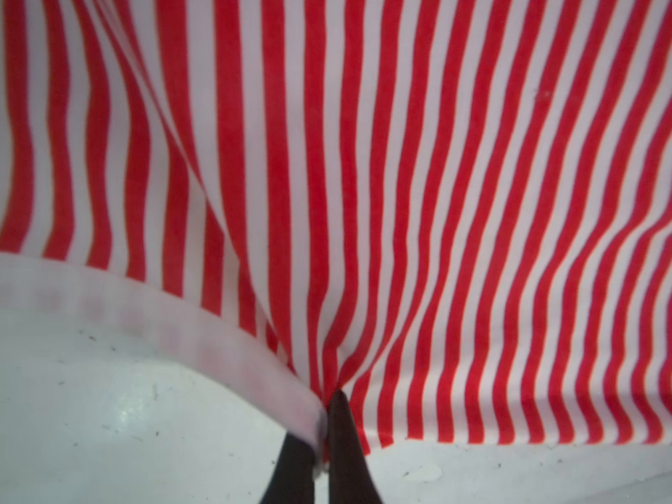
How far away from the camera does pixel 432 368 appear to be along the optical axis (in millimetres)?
113

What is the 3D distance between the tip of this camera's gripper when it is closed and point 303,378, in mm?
12

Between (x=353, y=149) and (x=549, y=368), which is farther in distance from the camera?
(x=549, y=368)

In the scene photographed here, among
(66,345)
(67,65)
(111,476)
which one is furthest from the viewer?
(111,476)

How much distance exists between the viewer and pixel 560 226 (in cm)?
10.0

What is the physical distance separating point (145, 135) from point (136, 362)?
0.077 meters

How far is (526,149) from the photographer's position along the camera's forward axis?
0.303 feet

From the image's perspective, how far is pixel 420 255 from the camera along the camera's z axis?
99 mm

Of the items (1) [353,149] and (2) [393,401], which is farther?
(2) [393,401]

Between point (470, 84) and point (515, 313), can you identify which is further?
point (515, 313)

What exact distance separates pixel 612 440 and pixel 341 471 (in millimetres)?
134

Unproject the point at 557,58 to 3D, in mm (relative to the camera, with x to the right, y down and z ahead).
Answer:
(64, -53, 85)

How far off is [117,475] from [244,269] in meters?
0.114

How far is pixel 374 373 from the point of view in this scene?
4.28 inches

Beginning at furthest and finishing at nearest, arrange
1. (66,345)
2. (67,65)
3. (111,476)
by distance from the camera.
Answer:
1. (111,476)
2. (66,345)
3. (67,65)

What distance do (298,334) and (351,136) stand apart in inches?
2.51

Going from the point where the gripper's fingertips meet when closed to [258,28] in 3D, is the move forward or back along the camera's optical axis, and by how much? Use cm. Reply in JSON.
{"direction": "back", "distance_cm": 2.0}

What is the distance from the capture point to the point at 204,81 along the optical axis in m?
0.078

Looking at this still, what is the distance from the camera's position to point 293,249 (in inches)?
3.70

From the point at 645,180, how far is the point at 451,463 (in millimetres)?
127

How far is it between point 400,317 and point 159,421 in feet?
0.346

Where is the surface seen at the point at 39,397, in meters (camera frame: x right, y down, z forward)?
(-0.117, 0.054, 0.106)

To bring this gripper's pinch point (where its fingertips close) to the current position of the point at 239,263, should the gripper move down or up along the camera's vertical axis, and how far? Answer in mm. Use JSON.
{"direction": "up", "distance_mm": 46}

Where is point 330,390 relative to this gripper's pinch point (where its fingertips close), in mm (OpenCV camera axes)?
(3, -5, 5)

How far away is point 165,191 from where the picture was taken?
3.43 inches

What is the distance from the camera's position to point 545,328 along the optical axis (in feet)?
0.368

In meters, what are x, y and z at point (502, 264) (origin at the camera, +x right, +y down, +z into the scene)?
(0.059, 0.004, 0.103)
